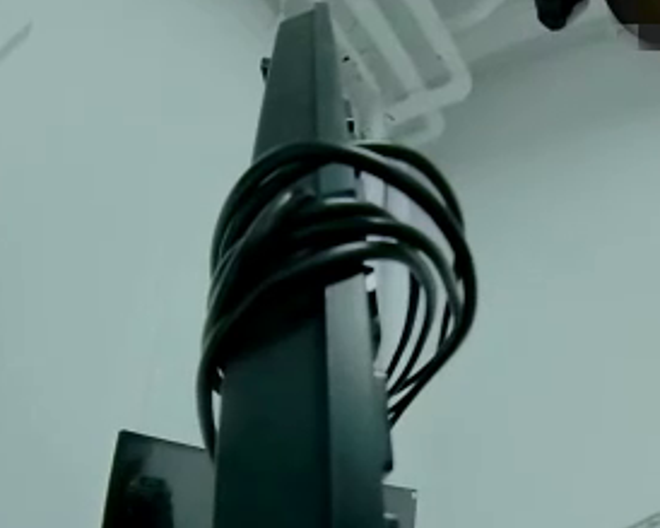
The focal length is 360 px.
Tell me how far it is between the spot at pixel (186,355) and the spot at pixel (22,490). [cm] Digits only.
=> 34.6
How far would I have to move to get from the spot at pixel (574,512) to the spot at pixel (653,391) in a straight line, in cm? Digits only.
=> 41.9
Now determine: the spot at pixel (22,490) or the spot at pixel (653,473), which is farther from the camera?
=> spot at pixel (653,473)
i need the depth for the spot at pixel (466,162)
[cm] Digits only.
=> 165.3
Is the spot at pixel (653,391) in front of the spot at pixel (186,355), as seen from the camera? Reply YES or NO.
=> NO
